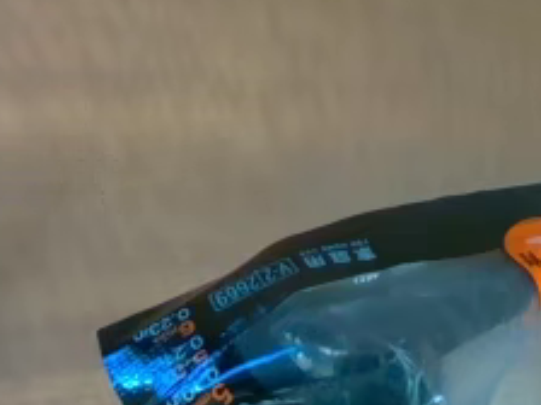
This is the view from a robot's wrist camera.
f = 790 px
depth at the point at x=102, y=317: 19.5 cm.
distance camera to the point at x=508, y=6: 25.5 cm.
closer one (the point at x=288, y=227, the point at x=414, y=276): The point at x=414, y=276.
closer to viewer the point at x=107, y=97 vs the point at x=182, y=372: The point at x=182, y=372.
